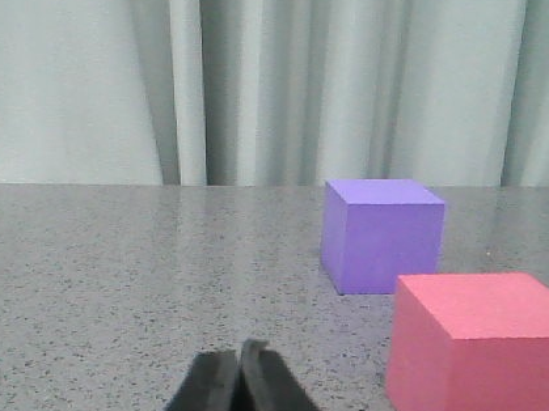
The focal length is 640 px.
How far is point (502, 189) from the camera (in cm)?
66.8
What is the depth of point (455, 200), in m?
0.621
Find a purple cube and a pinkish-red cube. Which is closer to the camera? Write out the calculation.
Purple cube: pixel (380, 233), depth ~ 39.1 cm
Pinkish-red cube: pixel (497, 367), depth ~ 23.3 cm
Depths: 23.3 < 39.1
Closer to the camera: pinkish-red cube
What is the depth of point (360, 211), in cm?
38.6
